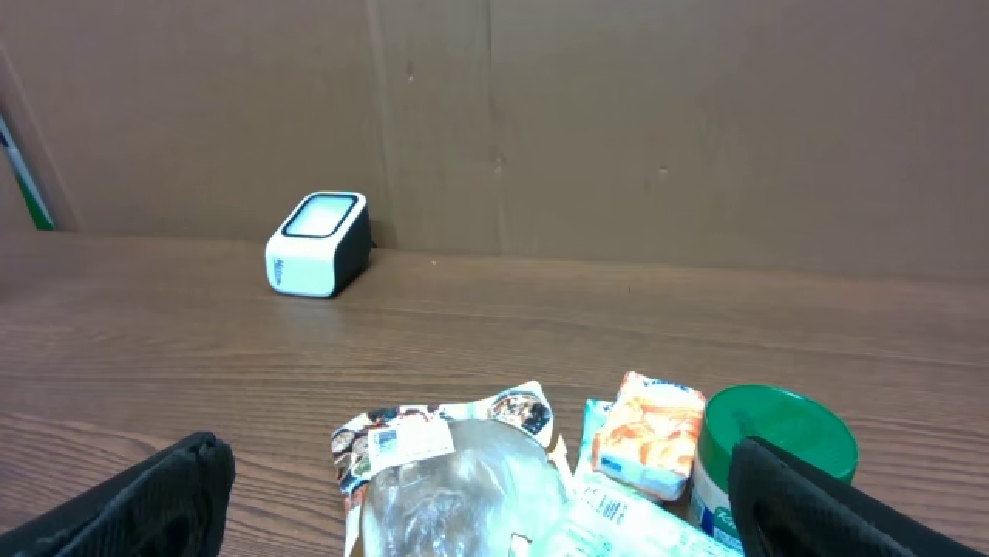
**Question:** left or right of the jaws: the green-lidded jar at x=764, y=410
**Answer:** Right

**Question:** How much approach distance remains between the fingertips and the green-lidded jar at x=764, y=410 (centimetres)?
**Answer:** About 12.8 centimetres

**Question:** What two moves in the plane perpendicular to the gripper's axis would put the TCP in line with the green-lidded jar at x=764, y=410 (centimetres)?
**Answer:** Right by 13.6 centimetres, then down by 9.4 centimetres

